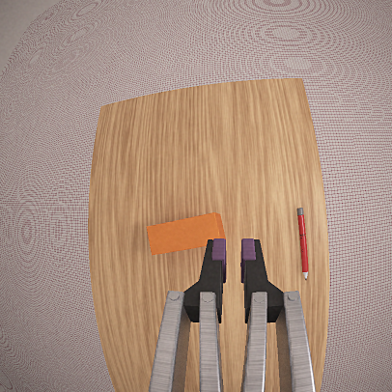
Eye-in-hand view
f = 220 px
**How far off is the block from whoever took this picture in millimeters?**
329mm

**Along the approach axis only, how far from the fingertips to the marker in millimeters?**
164mm

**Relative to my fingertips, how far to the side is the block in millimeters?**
73mm to the left

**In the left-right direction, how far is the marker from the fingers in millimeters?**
127mm to the right

